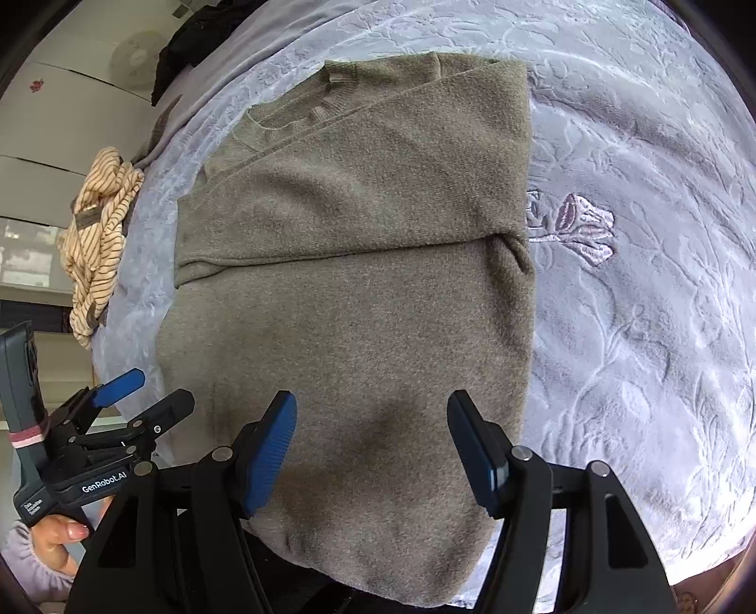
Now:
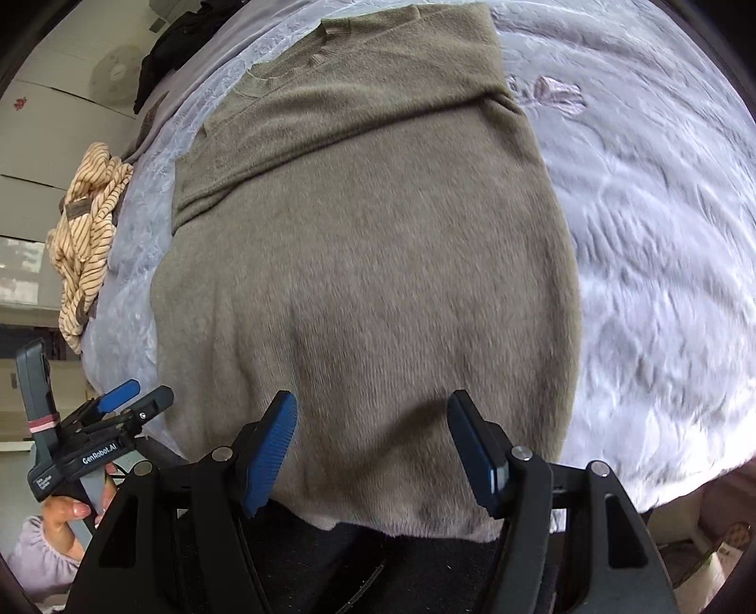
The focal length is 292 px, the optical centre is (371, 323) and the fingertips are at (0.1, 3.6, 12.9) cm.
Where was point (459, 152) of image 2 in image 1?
[442, 323]
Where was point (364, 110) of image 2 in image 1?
[353, 231]
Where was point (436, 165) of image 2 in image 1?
[415, 337]
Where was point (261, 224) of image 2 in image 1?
[251, 336]
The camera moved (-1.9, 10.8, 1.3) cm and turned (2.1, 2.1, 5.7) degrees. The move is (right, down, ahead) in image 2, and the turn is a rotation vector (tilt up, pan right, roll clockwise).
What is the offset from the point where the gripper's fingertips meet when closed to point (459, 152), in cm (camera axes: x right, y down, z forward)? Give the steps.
Same point in image 1: (442, 323)
Lens distortion: too large to triangulate
Depth by eye ≈ 15.2 cm
Right of the camera ≈ 5.4 cm
Down from the camera ≈ -10.5 cm
From the fingertips = (right, down, depth) − fingertips = (5.4, -10.5, 15.2) − (0.1, 3.6, 12.9) = (5.3, -14.1, 2.3) cm
Would closing now pinch that exact spot? no
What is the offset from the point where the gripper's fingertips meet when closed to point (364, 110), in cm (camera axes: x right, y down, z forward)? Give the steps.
Same point in image 1: (353, 231)
Lens distortion: too large to triangulate
Depth by eye ≈ 17.8 cm
Right of the camera ≈ -0.6 cm
Down from the camera ≈ -16.1 cm
From the fingertips = (right, down, depth) − fingertips = (-0.6, -16.1, 17.8) − (0.1, 3.6, 12.9) = (-0.7, -19.7, 4.9) cm
Would closing now pinch that exact spot? no
